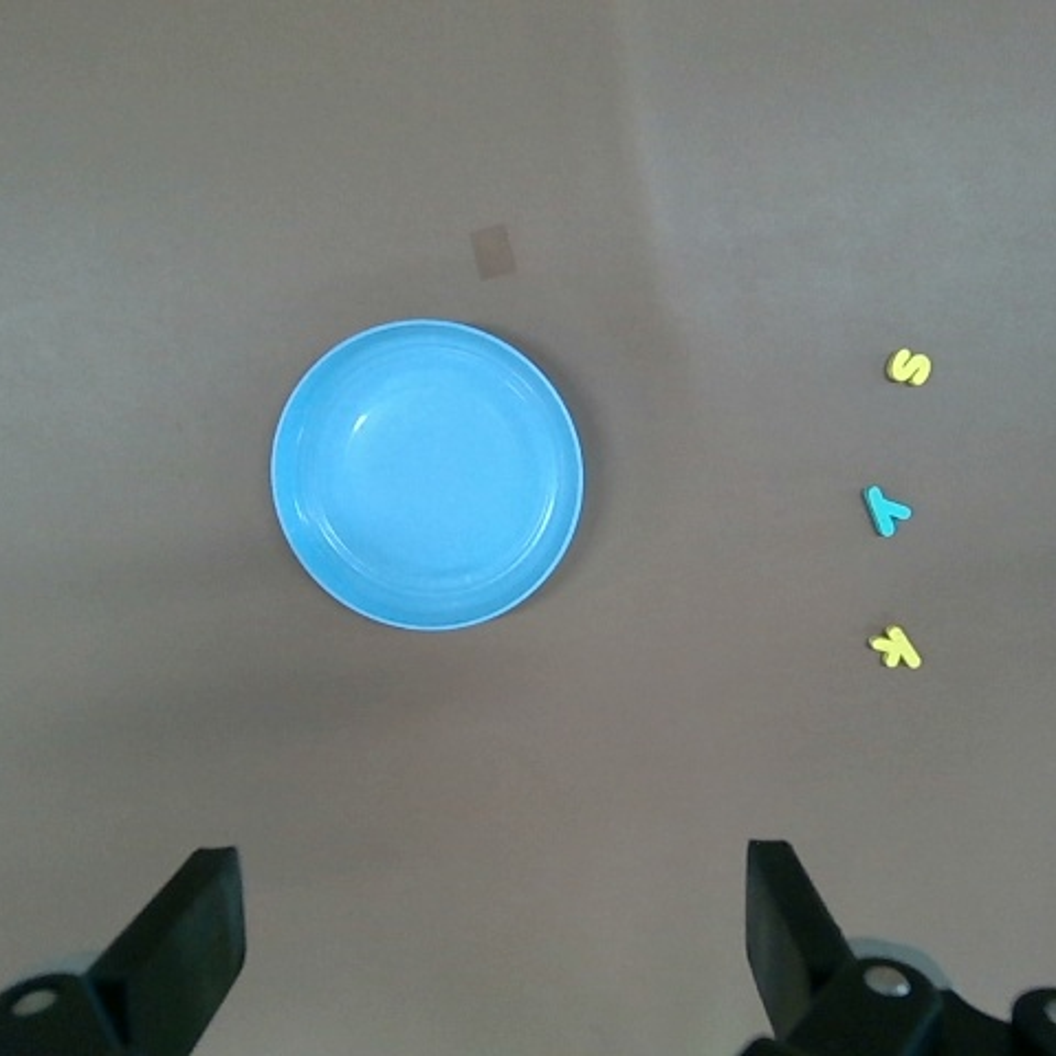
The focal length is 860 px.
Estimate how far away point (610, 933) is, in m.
0.629
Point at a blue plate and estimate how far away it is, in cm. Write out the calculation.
Location: (425, 449)
Edges: (271, 474), (581, 474)
Size in the image = 581 - 271 = 310 px
True size ~ 19.7 cm
Distance from the camera = focal length * true size / size in the image = 860 * 19.7 / 310 = 54.7 cm
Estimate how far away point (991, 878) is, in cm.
61.7
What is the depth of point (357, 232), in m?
0.536
